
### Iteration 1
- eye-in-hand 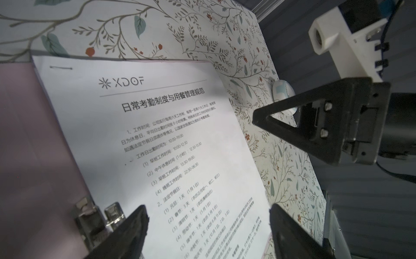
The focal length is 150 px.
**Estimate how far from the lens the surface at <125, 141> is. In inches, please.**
Somewhere near 5.3in.


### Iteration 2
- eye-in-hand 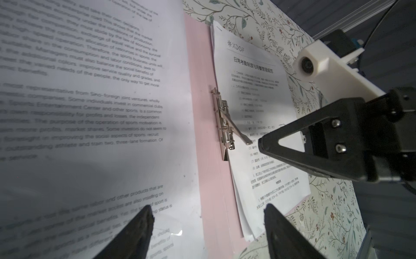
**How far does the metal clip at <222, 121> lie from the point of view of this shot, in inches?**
The metal clip at <222, 121> sits about 8.0in away.


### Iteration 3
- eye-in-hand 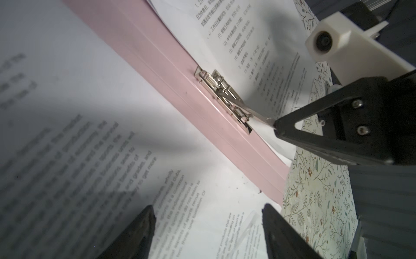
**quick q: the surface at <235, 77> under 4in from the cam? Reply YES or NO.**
NO

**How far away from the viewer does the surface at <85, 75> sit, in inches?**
It's about 3.4in away.


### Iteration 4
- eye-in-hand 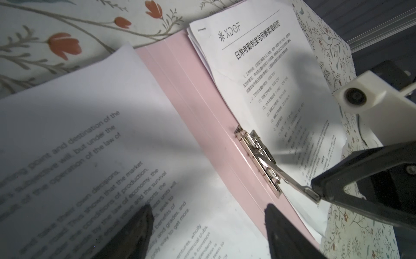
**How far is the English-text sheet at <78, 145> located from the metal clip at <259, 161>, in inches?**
roughly 6.0in

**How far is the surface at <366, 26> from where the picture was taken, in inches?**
I'd say 20.3in.

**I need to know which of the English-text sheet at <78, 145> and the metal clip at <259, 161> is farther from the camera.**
The metal clip is more distant.

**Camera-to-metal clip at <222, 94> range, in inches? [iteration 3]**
I'd say 6.0in.

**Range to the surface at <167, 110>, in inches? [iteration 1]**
Roughly 6.9in from the viewpoint.

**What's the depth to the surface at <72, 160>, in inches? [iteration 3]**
I'd estimate 3.2in.

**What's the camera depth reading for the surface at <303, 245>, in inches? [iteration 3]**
Maybe 2.5in.

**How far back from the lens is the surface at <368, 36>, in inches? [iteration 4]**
I'd say 21.4in.

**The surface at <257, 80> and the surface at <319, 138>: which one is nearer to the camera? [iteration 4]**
Should be the surface at <257, 80>.

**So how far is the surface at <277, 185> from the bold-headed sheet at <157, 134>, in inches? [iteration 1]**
Close to 11.6in.

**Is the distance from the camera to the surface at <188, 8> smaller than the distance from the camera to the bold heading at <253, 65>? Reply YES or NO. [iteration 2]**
YES

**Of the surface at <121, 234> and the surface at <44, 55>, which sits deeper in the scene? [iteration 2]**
Farther: the surface at <44, 55>

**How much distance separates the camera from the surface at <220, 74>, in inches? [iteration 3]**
It's about 6.1in away.

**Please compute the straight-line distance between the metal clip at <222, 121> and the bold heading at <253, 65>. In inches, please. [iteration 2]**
Around 5.8in, point to point.

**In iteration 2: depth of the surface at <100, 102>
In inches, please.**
Somewhere near 5.1in.

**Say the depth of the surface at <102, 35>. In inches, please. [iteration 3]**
Roughly 3.7in from the viewpoint.

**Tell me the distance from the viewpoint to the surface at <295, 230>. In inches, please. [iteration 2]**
Close to 2.8in.

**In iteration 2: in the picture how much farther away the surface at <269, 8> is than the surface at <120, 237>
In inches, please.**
Approximately 13.1in.

